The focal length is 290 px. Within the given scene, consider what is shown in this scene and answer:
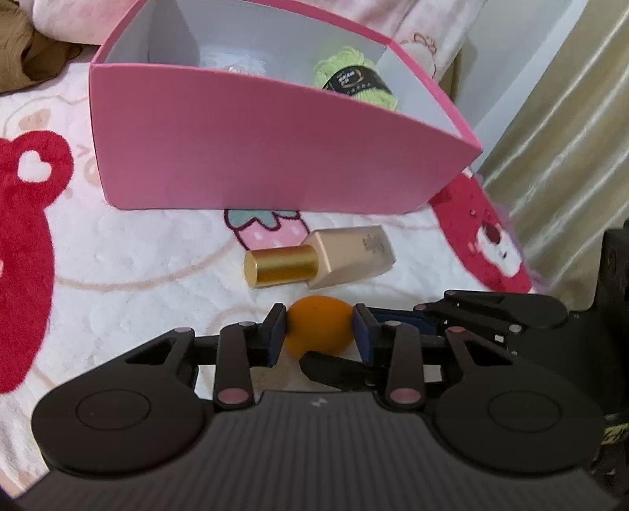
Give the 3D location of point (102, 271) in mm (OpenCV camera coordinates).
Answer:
(-129, 17, 141)

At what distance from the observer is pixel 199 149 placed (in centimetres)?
14.6

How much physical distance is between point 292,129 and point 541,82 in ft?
2.458

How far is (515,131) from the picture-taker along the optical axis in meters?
0.561

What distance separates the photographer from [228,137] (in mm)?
145

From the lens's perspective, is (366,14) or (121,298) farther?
(366,14)

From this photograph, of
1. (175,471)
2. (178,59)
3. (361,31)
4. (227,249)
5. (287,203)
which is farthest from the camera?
(361,31)

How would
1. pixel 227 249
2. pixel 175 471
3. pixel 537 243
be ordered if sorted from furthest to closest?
pixel 537 243, pixel 227 249, pixel 175 471

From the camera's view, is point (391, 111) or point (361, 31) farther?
point (361, 31)

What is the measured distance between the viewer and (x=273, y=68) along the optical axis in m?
0.292

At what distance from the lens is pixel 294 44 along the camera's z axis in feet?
0.918

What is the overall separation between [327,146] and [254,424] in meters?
0.156

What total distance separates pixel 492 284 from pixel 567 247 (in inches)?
17.79

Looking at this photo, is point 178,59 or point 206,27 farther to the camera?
point 178,59

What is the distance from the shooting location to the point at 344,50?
0.290 m

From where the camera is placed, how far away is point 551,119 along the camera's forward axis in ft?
1.547

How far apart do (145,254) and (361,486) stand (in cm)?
17.3

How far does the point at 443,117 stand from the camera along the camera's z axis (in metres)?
0.252

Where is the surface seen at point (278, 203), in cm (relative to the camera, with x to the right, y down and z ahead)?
(-3.0, -3.0, 21.8)

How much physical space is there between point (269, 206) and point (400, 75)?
9.01 inches

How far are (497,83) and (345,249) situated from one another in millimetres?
868

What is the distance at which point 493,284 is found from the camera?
0.962 feet

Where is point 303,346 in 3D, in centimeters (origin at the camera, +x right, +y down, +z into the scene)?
(-0.8, 5.5, 15.1)
